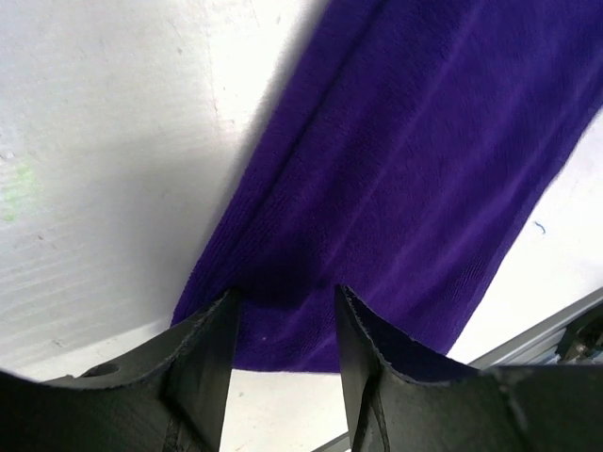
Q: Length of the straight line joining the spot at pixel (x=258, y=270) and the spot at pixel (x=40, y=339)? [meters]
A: 0.079 meters
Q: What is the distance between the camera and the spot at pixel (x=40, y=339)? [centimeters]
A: 12.5 centimeters
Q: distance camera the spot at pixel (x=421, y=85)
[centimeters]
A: 13.8 centimeters
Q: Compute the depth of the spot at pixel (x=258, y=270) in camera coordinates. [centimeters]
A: 14.8 centimeters
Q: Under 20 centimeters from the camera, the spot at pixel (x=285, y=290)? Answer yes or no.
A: Yes
